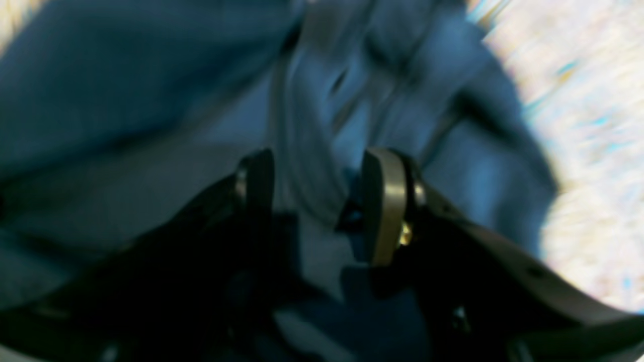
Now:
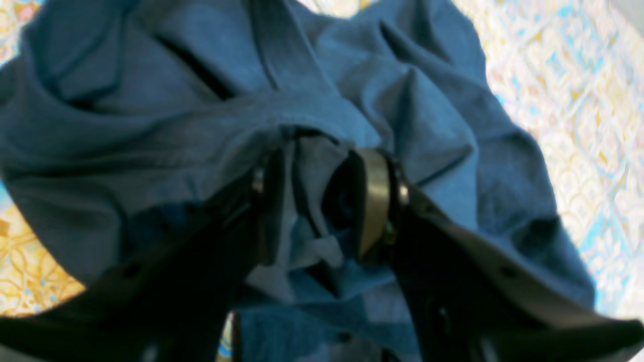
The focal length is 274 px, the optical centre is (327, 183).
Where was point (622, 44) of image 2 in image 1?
out of view
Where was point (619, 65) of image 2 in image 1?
out of view
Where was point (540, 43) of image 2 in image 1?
out of view
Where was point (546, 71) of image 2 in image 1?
out of view
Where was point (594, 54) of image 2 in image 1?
out of view
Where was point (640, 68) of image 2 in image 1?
out of view
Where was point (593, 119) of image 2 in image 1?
out of view
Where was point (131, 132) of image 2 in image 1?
[208, 43]
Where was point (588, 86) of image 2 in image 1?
out of view
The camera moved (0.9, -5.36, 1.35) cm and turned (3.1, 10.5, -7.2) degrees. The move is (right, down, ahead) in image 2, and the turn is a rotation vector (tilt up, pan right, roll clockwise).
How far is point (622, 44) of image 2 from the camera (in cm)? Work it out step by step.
Match in image 1: out of view, so can't triangulate
Depth by eye ≈ 35.4 cm
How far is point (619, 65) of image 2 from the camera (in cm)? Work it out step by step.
Match in image 1: out of view, so can't triangulate
Depth by eye ≈ 34.0 cm
